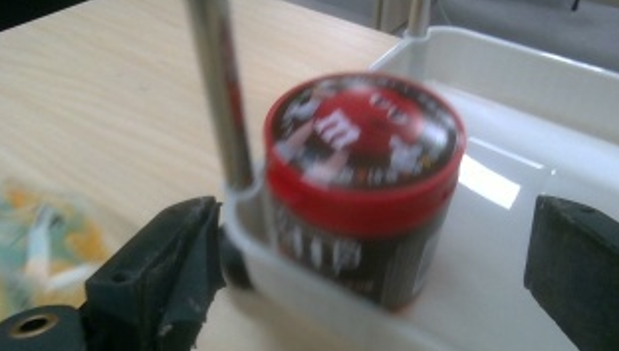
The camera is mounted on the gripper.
For this image, is the camera closer to the spot at (96, 129) or not, when compared with the chrome corner post near (217, 82)?
1: Yes
2: No
Answer: 2
Check which of the spot at (74, 316) and the spot at (304, 326) is farther from the camera.
1: the spot at (304, 326)
2: the spot at (74, 316)
Answer: 1
Say the depth of the spot at (475, 38).
1: 27.1 cm
2: 13.5 cm
Answer: 1
Which has more distance from the camera: the spot at (8, 110) or the spot at (350, 187)?
1: the spot at (350, 187)
2: the spot at (8, 110)
Answer: 2
Find the distance between the chrome corner post near (217, 82) and the spot at (350, 187).
1: 5.6 cm
2: 41.6 cm
3: 21.3 cm
4: 10.9 cm
Answer: 1
Compute the depth of the spot at (64, 98) in camera coordinates.
1: 65.6 cm
2: 120.8 cm
3: 19.3 cm
4: 35.6 cm
Answer: 4
What's the 3D distance the spot at (96, 129) to the spot at (74, 316)?
1: 29.6 cm
2: 16.2 cm
Answer: 1
